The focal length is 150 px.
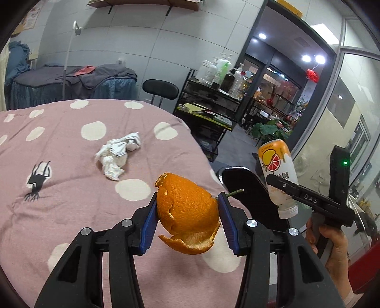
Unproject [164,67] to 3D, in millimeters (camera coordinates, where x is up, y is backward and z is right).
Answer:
(806, -1093, -232)

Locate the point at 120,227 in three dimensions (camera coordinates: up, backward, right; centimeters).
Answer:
(-3.9, -6.9, -4.0)

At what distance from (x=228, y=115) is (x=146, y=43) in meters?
1.011

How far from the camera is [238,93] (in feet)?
2.547

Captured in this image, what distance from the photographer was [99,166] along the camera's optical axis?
0.258 m

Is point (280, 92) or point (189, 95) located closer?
point (189, 95)

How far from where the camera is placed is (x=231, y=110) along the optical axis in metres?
0.803

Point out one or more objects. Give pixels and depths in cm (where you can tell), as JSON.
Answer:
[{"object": "pink spotted bedcover", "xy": [71, 208], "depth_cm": 14.5}, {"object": "crumpled white tissue", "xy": [117, 155], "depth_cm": 27.0}, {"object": "bin", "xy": [247, 187], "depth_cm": 52.5}, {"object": "black stool", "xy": [160, 88], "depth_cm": 102.4}, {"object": "blue draped bed", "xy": [71, 83]}, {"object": "orange peel", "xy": [188, 211], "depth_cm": 9.5}]

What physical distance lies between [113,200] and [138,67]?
1335 millimetres

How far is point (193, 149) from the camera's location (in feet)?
1.183

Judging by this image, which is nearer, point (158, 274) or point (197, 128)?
point (158, 274)

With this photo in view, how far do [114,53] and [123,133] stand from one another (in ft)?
4.362

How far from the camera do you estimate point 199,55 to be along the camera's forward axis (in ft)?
3.300

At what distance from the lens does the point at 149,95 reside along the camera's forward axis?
124.4 centimetres

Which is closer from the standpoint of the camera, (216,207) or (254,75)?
(216,207)

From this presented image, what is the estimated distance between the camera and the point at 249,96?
12.495 ft

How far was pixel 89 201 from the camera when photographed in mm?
172

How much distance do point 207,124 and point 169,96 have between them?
399mm
